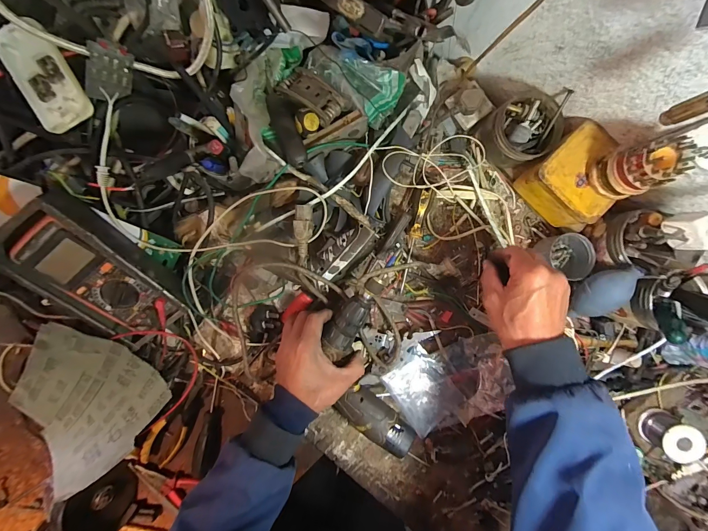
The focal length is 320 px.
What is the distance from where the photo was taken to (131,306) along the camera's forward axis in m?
0.442

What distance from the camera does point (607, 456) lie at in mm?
280

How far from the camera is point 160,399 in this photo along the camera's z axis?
480 millimetres

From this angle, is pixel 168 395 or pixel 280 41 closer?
pixel 280 41

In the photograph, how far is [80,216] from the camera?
0.371 metres

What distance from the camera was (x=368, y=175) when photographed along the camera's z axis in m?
0.451

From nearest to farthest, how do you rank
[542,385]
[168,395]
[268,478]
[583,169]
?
1. [542,385]
2. [268,478]
3. [583,169]
4. [168,395]

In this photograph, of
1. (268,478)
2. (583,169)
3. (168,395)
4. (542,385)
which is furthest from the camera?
(168,395)

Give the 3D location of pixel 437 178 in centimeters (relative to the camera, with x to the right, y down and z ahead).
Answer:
(12.9, -13.4, 50.0)

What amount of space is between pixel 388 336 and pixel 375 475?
0.228m

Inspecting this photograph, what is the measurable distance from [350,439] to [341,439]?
0.044ft

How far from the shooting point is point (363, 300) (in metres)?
0.432

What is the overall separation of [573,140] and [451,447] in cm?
47.5

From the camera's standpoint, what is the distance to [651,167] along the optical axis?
336mm

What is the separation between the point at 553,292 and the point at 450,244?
189 millimetres

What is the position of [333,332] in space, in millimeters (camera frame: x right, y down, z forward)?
(-26, 89, 431)

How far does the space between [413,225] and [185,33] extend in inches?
15.05

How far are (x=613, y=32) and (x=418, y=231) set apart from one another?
286 millimetres

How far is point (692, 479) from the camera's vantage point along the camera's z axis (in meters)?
0.479

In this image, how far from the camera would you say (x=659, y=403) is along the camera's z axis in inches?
19.44

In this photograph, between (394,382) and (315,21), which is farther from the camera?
(394,382)

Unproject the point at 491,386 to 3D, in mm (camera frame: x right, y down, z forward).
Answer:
(198, 174, 463)

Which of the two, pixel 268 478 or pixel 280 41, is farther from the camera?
pixel 280 41
